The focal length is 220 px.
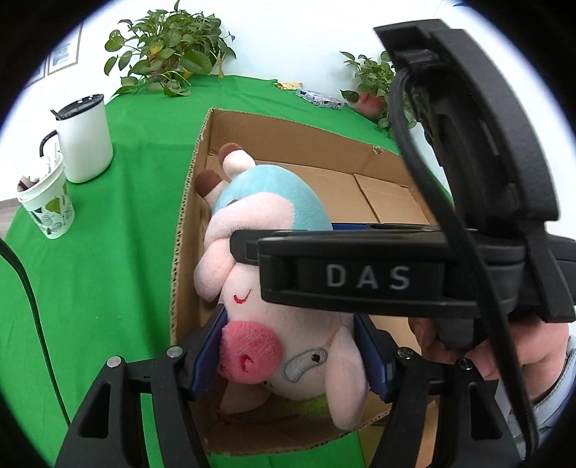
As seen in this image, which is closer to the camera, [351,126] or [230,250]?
[230,250]

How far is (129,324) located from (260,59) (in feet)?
3.42

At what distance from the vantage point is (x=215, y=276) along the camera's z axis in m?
0.11

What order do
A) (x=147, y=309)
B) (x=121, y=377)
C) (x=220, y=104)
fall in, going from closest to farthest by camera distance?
1. (x=121, y=377)
2. (x=147, y=309)
3. (x=220, y=104)

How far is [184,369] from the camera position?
0.07 meters

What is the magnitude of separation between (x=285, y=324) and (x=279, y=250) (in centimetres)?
4.2

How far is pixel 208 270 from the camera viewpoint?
0.11 metres

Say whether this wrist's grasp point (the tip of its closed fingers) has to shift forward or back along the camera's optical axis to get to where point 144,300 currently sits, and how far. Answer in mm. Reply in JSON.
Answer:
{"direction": "forward", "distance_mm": 30}

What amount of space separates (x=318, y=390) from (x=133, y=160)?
1.170 ft

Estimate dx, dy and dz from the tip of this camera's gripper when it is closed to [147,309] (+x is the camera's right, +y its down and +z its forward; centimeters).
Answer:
(-12.3, 1.7, 2.7)

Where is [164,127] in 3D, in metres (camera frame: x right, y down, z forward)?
(-0.239, -0.233, 0.327)

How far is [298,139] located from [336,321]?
295mm

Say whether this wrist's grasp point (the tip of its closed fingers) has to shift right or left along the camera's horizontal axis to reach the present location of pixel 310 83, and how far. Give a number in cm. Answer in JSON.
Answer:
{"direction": "right", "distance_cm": 10.2}

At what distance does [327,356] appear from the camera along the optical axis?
9.2 cm

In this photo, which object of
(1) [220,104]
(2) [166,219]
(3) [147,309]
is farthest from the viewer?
(1) [220,104]

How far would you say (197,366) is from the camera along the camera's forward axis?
0.07 meters

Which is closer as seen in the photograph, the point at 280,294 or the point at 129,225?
the point at 280,294

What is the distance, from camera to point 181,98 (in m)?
0.44

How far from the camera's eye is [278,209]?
0.10 meters

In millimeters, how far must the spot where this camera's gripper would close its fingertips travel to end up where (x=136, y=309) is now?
135

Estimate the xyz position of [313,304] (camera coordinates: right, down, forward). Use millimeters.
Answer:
(8, 18, 68)

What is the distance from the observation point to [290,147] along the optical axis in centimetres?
31.8

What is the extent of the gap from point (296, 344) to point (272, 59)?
1.07 metres

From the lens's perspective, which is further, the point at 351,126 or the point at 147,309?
the point at 351,126

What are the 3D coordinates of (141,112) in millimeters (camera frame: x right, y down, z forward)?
(-337, -311, 346)

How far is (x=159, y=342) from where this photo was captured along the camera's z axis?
0.482ft

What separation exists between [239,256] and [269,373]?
59 millimetres
